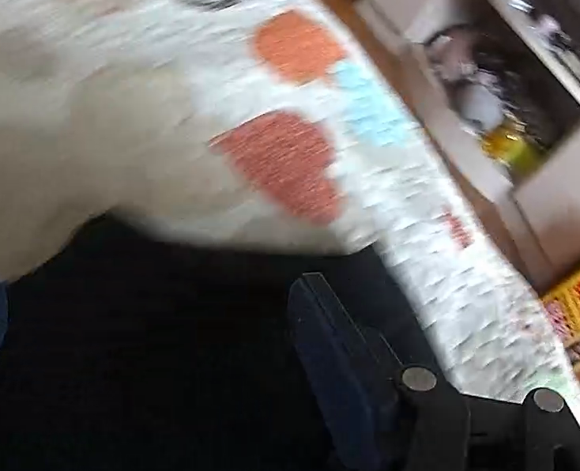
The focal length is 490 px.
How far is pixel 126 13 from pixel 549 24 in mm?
1383

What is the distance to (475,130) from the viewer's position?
1443 millimetres

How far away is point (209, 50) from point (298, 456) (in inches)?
10.81

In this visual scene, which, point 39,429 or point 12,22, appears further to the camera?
point 12,22

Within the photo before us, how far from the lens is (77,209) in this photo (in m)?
0.23

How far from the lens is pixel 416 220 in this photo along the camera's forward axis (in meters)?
0.37

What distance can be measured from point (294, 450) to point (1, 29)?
310mm

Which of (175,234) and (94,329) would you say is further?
(175,234)

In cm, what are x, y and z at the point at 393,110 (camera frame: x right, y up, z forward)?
(9.8, 10.9, 43.3)

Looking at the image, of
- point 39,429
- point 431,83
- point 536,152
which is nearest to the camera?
point 39,429

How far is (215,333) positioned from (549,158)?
137.1 centimetres

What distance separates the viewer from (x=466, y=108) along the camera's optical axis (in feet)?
4.72

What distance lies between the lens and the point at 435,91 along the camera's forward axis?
1.50m

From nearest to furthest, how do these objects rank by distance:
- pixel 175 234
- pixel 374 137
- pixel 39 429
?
pixel 39 429, pixel 175 234, pixel 374 137

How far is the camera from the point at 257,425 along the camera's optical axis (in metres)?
0.21

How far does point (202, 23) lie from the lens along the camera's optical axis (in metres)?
0.35

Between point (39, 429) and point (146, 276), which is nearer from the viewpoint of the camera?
point (39, 429)

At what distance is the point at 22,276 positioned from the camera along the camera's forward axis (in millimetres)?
188

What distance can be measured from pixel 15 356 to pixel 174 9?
29.3cm

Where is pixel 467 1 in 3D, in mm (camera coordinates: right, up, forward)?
(666, 750, 1485)

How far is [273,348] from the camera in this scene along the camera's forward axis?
230 mm

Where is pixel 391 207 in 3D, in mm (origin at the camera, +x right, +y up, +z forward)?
(76, 18, 357)

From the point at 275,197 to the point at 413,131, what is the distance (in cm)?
20.4
